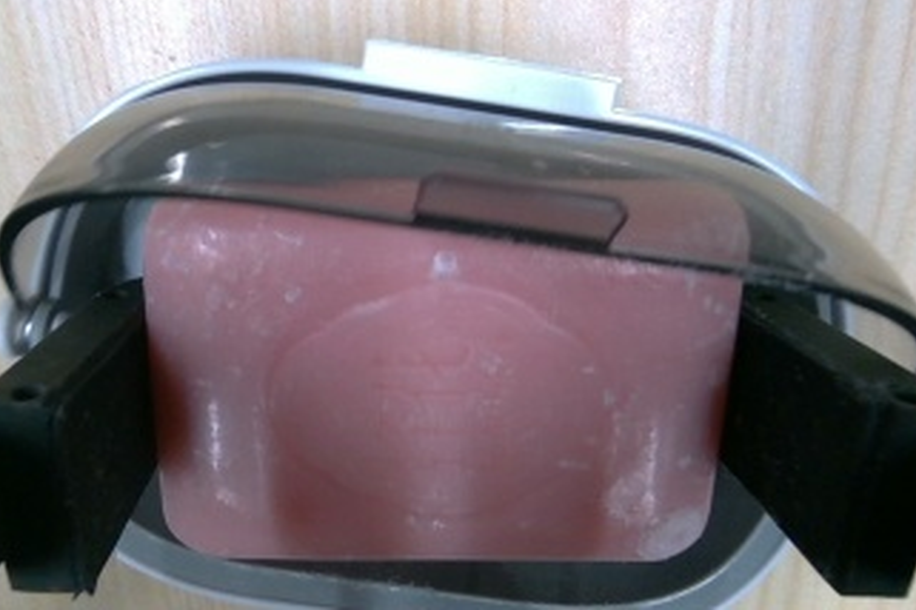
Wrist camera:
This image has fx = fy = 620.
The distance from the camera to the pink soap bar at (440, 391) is 6.9 cm.
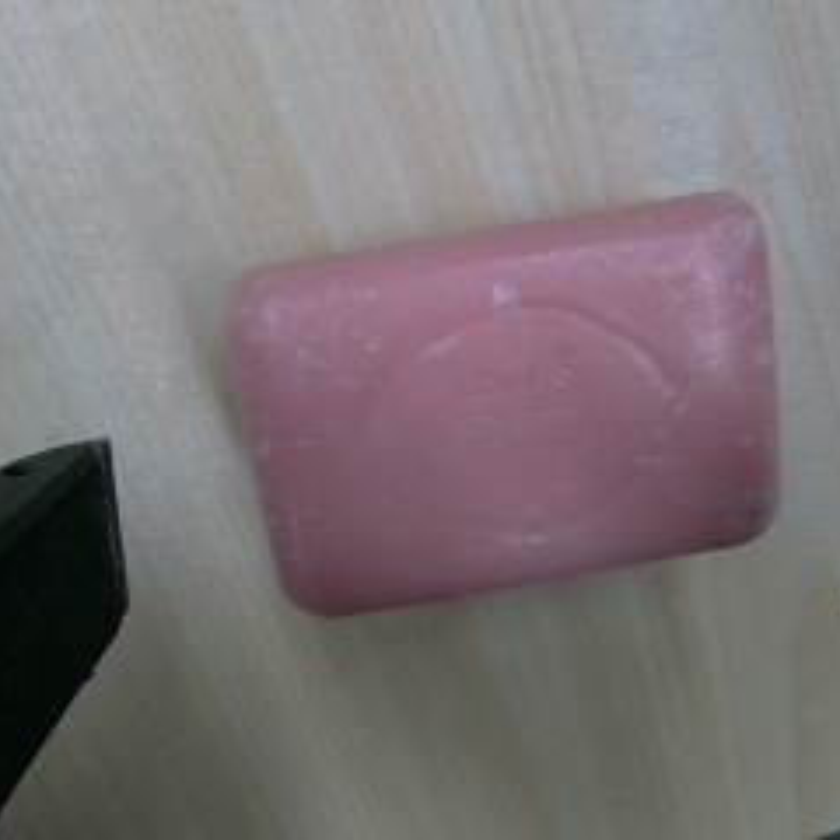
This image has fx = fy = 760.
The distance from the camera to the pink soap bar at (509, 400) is 10.5 cm.
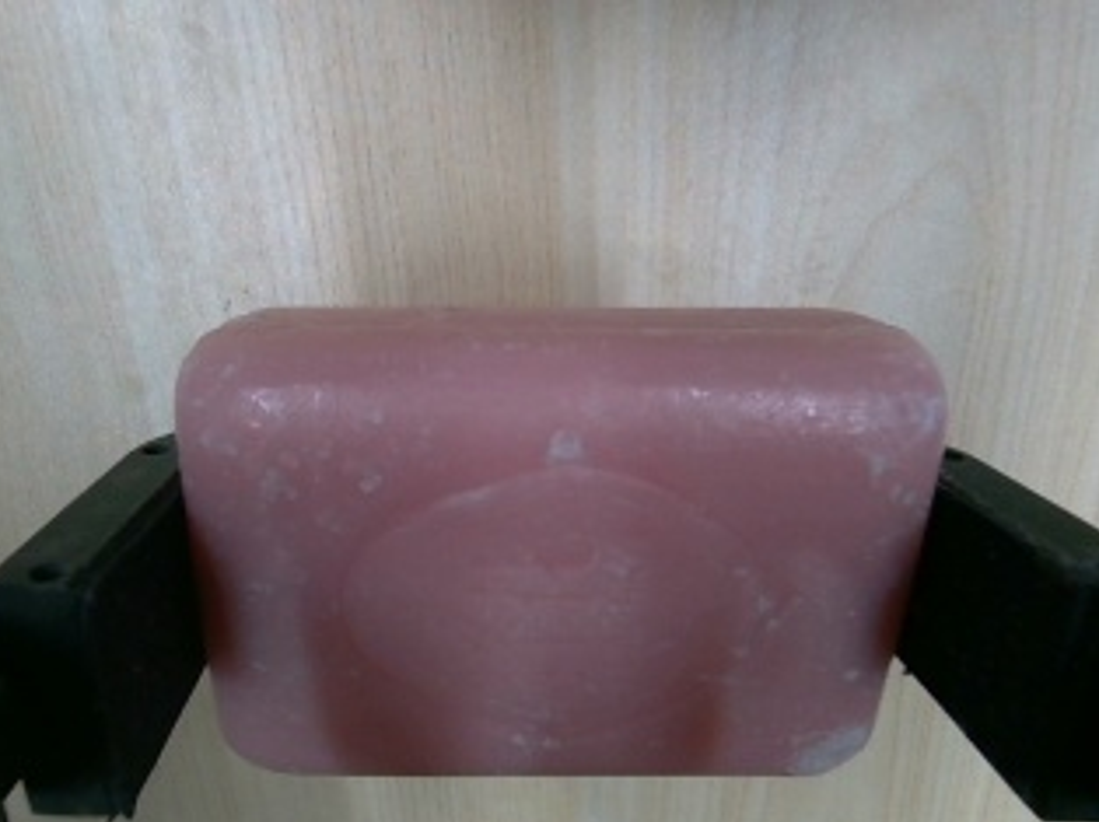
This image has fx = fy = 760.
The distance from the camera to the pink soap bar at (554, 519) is 6.8 cm.
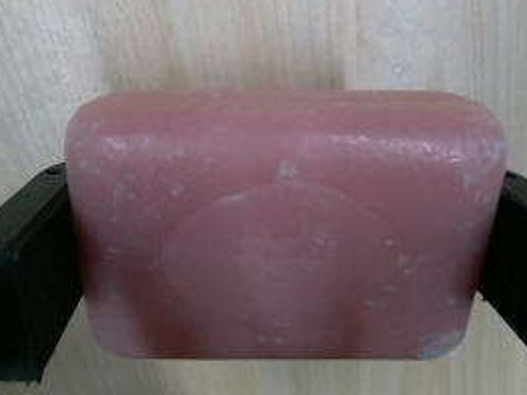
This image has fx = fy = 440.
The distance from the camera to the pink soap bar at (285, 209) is 6.8 cm.
